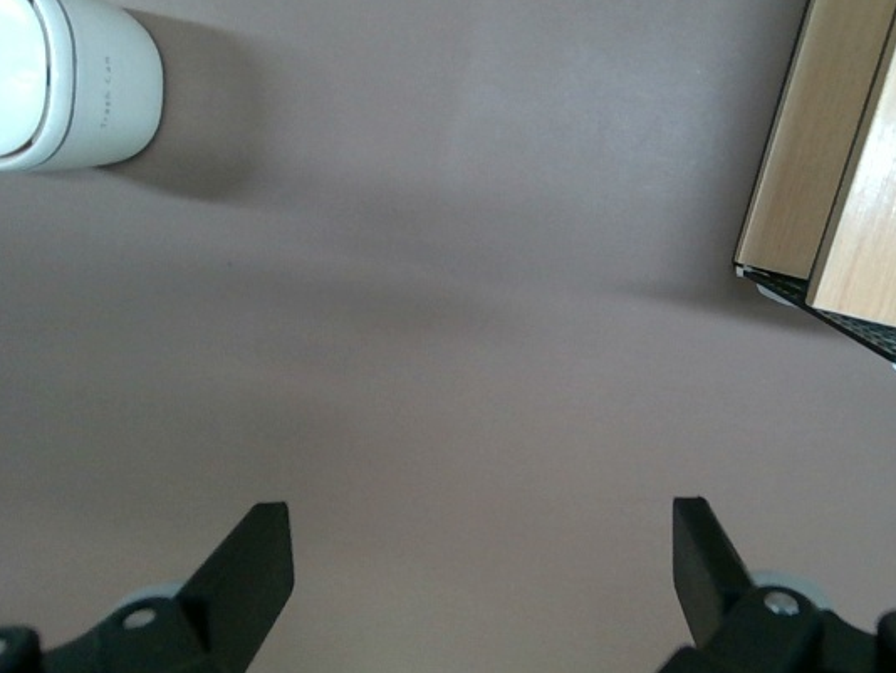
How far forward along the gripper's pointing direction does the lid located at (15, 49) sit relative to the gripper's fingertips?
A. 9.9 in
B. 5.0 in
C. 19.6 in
A

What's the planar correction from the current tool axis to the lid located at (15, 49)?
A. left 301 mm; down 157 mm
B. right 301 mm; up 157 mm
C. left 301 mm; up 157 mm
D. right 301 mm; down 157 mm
C

